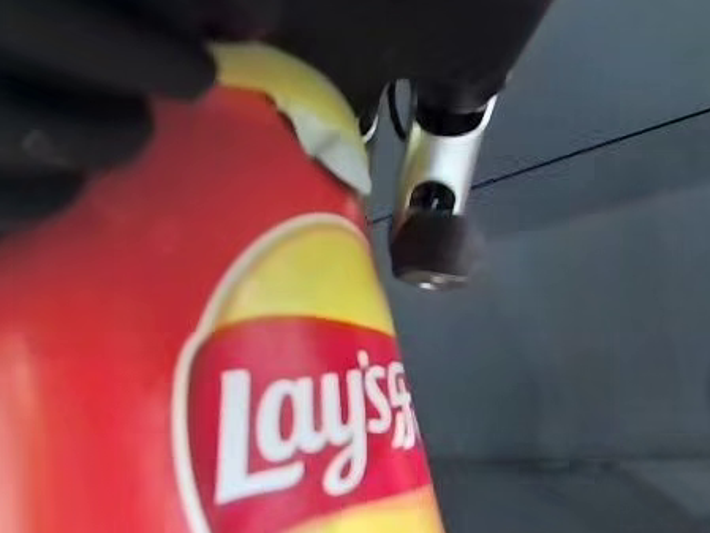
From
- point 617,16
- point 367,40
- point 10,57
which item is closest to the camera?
point 10,57

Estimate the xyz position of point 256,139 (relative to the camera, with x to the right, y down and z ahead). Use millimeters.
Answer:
(-13, -16, 67)

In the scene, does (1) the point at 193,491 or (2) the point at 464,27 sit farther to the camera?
(2) the point at 464,27

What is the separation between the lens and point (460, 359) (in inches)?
13.22

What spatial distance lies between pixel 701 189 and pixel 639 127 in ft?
0.137

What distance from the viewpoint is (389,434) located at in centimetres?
6.4

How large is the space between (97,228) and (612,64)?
0.290m

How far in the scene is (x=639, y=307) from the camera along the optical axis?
28.8 centimetres

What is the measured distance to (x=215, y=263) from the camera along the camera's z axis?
0.059 meters

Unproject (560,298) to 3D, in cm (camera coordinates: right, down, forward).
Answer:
(11.6, 2.0, 30.4)

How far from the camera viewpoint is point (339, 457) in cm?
5.8

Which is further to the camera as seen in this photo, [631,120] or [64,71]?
[631,120]

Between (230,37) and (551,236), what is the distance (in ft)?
0.896

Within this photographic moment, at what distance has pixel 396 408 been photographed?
6.7cm

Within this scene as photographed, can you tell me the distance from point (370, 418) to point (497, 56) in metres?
0.057

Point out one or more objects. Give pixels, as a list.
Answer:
- red can (206, 483)

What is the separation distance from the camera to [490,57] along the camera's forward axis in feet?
0.271

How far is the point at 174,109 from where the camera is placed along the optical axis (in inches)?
2.44
